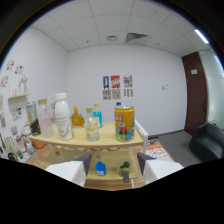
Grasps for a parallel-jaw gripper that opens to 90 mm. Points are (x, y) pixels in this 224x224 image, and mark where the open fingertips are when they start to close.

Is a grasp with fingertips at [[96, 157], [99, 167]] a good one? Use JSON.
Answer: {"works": true}

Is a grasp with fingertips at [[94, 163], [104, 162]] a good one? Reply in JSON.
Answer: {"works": true}

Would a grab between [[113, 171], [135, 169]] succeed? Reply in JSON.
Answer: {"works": true}

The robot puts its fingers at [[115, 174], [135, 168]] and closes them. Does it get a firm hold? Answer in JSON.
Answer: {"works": true}

